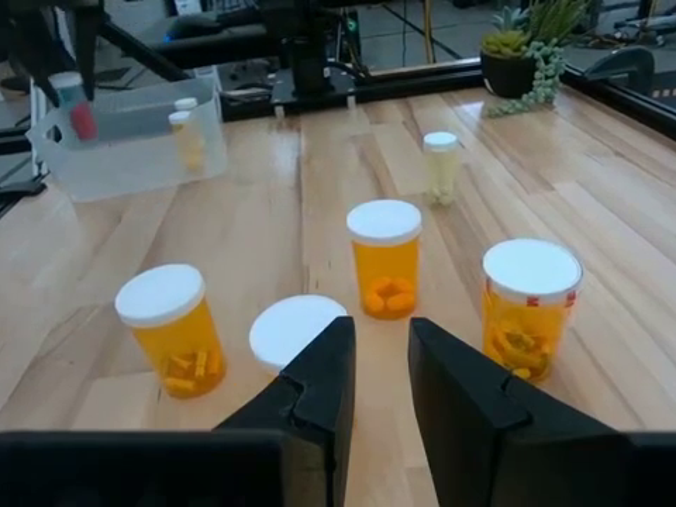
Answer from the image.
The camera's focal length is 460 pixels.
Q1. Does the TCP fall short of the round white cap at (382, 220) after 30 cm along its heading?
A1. No.

